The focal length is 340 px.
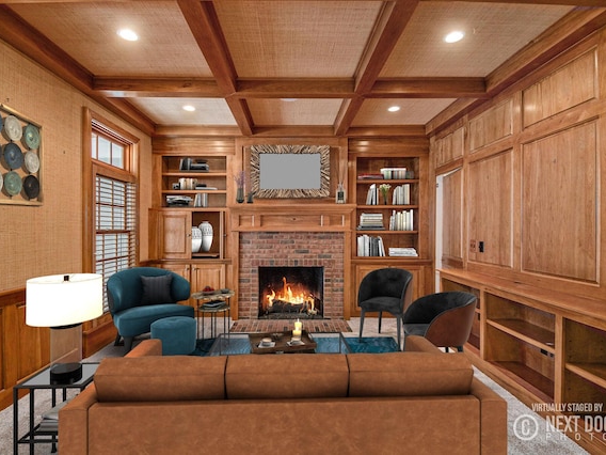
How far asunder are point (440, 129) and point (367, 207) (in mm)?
1488

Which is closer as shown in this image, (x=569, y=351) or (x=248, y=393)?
(x=248, y=393)

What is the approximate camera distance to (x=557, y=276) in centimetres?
278

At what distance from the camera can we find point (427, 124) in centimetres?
509

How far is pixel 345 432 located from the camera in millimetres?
1434

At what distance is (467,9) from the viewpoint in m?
2.37

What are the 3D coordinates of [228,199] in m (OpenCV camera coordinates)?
(-1.14, -0.43, 5.22)

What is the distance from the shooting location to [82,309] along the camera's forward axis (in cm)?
186

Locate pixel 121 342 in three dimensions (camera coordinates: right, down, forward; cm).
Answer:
(-217, 137, 403)

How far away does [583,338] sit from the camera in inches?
94.0

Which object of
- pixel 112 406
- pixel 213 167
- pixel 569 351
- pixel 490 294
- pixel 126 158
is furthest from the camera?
pixel 213 167

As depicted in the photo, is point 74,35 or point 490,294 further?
point 490,294

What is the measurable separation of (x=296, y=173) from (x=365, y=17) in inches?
111

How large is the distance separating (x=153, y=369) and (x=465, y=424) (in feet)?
4.40

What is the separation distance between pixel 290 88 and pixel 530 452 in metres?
3.43

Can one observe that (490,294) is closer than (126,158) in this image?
Yes

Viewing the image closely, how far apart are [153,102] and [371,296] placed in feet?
11.8

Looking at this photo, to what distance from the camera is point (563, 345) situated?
2.38 meters

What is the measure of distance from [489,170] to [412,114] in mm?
1401

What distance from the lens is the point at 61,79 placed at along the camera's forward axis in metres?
3.19

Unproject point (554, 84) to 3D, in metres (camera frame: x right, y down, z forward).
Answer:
(2.03, -1.15, 2.82)

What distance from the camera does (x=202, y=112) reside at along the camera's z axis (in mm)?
4452

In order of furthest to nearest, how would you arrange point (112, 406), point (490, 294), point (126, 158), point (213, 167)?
point (213, 167)
point (126, 158)
point (490, 294)
point (112, 406)
